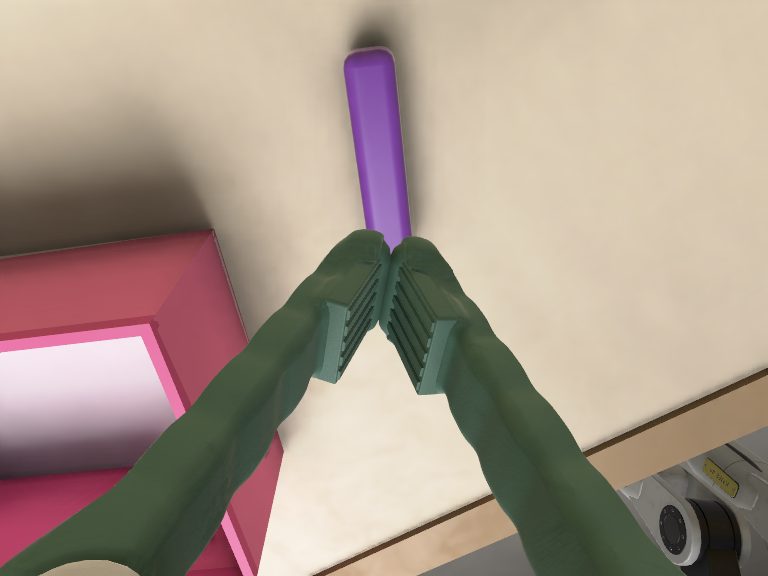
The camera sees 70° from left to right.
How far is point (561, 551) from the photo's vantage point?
9.5 cm

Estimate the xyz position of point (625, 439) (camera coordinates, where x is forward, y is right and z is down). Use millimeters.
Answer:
(351, 153, 96)

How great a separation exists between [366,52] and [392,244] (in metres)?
0.086

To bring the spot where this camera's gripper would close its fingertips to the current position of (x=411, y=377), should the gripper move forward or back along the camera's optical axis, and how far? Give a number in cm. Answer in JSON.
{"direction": "back", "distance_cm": 2.7}

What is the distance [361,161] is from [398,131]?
0.069 feet

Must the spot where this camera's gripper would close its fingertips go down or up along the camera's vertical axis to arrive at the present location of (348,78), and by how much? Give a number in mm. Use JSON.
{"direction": "up", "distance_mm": 84}

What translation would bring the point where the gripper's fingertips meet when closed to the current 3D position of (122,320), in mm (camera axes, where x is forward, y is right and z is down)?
(36, -101, 16)

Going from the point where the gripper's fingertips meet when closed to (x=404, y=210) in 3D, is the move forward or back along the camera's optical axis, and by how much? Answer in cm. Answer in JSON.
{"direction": "forward", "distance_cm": 8.2}

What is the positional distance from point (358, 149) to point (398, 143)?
18 mm

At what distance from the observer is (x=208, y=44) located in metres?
0.243

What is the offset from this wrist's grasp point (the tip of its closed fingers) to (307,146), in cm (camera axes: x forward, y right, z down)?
(8.8, -3.7, -6.4)

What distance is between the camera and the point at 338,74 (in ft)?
0.817

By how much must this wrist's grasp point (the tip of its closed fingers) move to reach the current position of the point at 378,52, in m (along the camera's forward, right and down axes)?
(0.050, -0.002, -0.093)

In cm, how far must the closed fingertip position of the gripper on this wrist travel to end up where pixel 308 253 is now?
12.4

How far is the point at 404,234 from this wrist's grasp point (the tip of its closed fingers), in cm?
9.1

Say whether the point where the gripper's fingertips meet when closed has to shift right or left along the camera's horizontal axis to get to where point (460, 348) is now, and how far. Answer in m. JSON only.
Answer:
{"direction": "right", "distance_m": 0.019}

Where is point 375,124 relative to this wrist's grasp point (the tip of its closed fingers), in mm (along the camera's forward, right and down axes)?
(61, -4, -67)

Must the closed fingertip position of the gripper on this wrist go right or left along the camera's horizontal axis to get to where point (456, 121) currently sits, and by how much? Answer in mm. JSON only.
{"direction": "right", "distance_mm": 34}

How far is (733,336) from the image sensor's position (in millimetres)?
318

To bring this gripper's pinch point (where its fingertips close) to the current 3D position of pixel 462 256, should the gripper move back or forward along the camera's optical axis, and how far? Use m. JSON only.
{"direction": "forward", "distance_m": 0.117}
